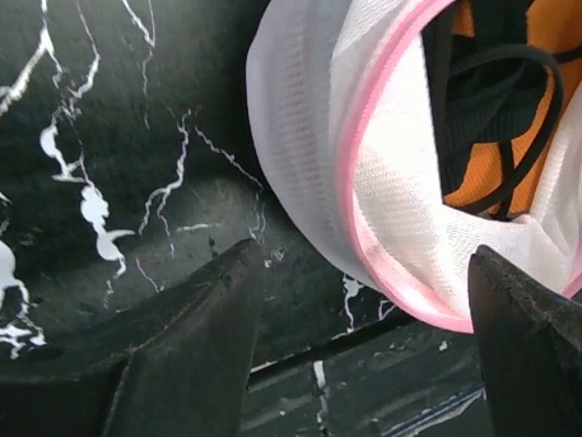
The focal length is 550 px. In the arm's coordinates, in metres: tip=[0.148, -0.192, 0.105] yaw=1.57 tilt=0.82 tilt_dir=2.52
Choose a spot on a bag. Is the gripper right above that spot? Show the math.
Bag: pixel (326, 68)
Going straight down, the gripper lands at: (348, 244)
Offset right in the picture ≈ -0.009 m
Offset up in the picture ≈ 0.049 m
Picture right, in the arm's axes = (cos(yaw), sin(yaw)) = (cos(1.57), sin(1.57)) = (0.001, 1.000)
Picture up, in the arm's axes = (-sin(yaw), cos(yaw)) = (-1.000, 0.001)
Move = offset right · picture right + offset up · picture up = -0.009 · (0.001, 1.000) + 0.049 · (-1.000, 0.001) = (-0.049, -0.009) m
Goal = tip + move = (0.148, -0.192) + (-0.049, -0.009) = (0.099, -0.201) m
Length of the move = √((-0.049)² + (-0.009)²) = 0.050 m
Lined up (within 0.02 m)? 0.050 ≥ 0.02, so no
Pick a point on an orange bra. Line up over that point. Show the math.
Orange bra: pixel (555, 15)
Going straight down, the gripper lands at: (348, 244)
Offset right in the picture ≈ 0.092 m
Offset up in the picture ≈ 0.066 m
Picture right, in the arm's axes = (cos(yaw), sin(yaw)) = (cos(1.57), sin(1.57)) = (0.001, 1.000)
Picture up, in the arm's axes = (-sin(yaw), cos(yaw)) = (-1.000, 0.001)
Move = offset right · picture right + offset up · picture up = 0.092 · (0.001, 1.000) + 0.066 · (-1.000, 0.001) = (-0.066, 0.092) m
Goal = tip + move = (0.148, -0.192) + (-0.066, 0.092) = (0.082, -0.100) m
Length of the move = √((-0.066)² + 0.092²) = 0.113 m
Lined up before moving (within 0.02 m)? 0.113 ≥ 0.02, so no
